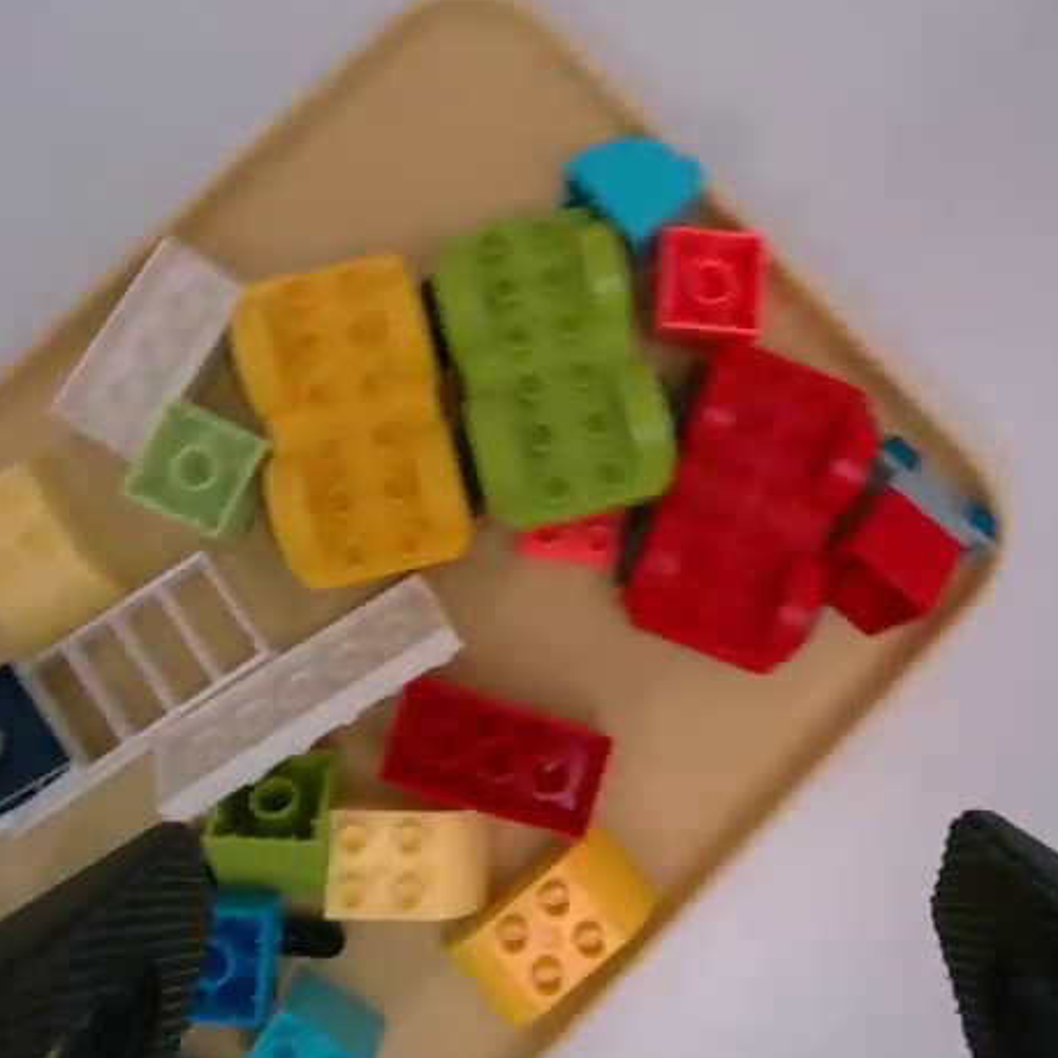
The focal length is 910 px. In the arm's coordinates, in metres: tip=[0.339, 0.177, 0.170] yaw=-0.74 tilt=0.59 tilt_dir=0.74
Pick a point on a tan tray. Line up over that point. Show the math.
Tan tray: pixel (422, 128)
Going straight down, the gripper lands at: (536, 732)
Error right in the image ≈ -0.038 m
Error up in the image ≈ 0.198 m
Image right, in the arm's axes = (cos(yaw), sin(yaw)) = (cos(-0.74), sin(-0.74)) = (0.738, -0.674)
Image up, in the arm's axes = (-sin(yaw), cos(yaw)) = (0.674, 0.738)
Move = error right · image right + error up · image up = -0.038 · (0.738, -0.674) + 0.198 · (0.674, 0.738) = (0.105, 0.172) m
Goal = tip + move = (0.339, 0.177) + (0.105, 0.172) = (0.444, 0.349) m
Length of the move = √(0.105² + 0.172²) = 0.202 m
Lined up already (within 0.02 m)? 0.202 ≥ 0.02, so no
